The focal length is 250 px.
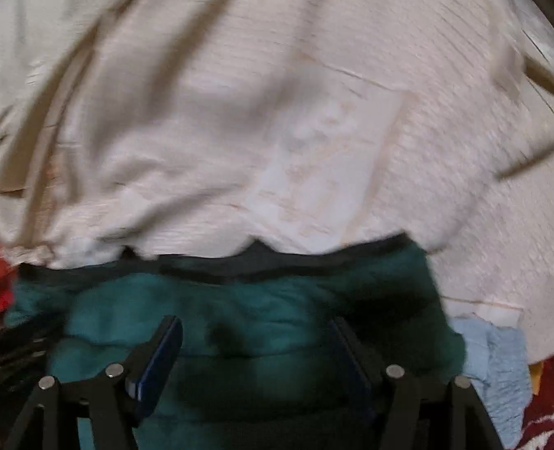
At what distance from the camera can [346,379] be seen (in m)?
0.08

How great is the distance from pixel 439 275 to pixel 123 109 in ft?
1.20

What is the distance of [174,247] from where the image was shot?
24.2 cm

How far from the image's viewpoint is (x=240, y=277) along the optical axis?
0.633 ft

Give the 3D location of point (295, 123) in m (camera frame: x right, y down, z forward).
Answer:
(0.020, -0.102, 0.238)

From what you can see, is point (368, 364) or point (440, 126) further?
point (440, 126)

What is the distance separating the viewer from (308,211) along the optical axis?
0.22 meters

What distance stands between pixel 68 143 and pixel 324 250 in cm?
32.0

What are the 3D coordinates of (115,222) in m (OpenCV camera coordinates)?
(-0.178, -0.007, 0.239)

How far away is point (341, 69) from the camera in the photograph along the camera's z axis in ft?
0.67

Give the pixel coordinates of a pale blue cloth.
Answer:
(497, 368)

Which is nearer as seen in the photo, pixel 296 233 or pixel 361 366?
pixel 361 366

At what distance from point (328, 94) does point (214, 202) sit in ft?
0.52

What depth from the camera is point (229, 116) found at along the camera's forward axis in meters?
0.24

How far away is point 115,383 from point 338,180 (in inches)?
8.23

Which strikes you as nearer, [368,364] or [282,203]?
[368,364]

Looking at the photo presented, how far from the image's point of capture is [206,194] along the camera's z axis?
0.25 meters

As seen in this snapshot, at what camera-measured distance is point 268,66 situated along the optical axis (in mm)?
212
